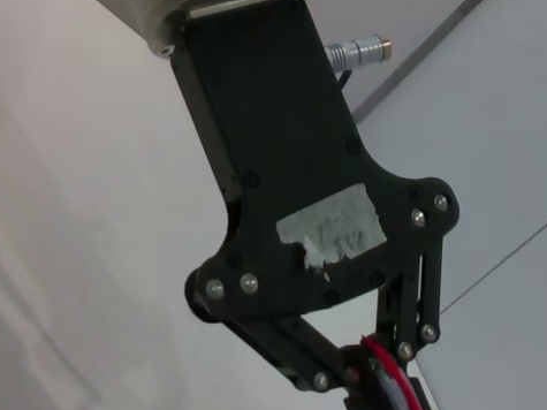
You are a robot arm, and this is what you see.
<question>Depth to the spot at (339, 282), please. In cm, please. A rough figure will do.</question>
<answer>Its depth is about 20 centimetres.</answer>
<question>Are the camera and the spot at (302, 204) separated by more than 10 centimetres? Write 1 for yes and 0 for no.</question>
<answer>1</answer>
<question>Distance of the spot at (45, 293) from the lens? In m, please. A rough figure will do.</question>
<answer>0.34 metres, roughly.</answer>
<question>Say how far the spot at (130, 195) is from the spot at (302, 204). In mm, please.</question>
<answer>Around 277 millimetres, point to point.</answer>
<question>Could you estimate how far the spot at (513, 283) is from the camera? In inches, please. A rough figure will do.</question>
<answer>Roughly 27 inches from the viewpoint.</answer>
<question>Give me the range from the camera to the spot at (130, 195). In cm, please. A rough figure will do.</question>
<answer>46 centimetres.</answer>
